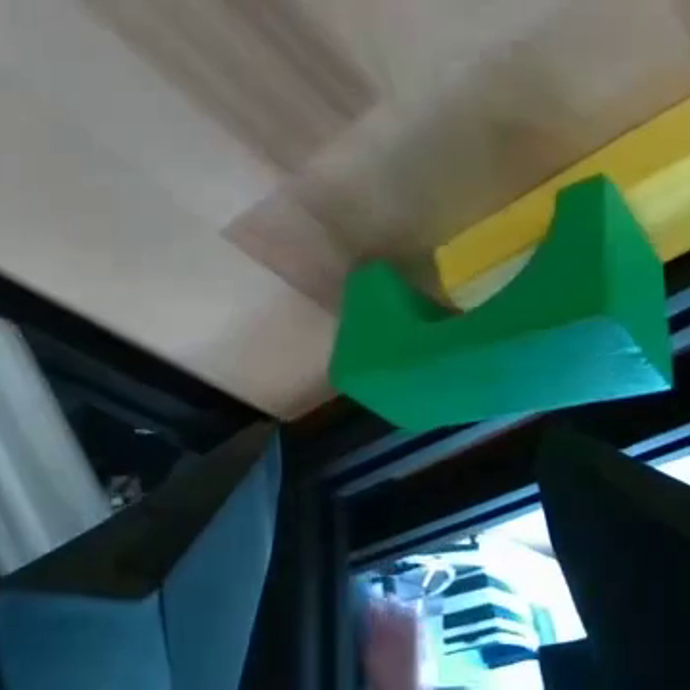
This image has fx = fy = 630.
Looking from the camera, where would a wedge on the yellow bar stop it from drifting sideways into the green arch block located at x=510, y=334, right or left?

left

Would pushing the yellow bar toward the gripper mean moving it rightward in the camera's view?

no

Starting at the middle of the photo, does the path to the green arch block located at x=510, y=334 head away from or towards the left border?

away from

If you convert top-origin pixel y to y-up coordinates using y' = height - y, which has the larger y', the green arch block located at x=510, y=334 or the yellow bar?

the yellow bar

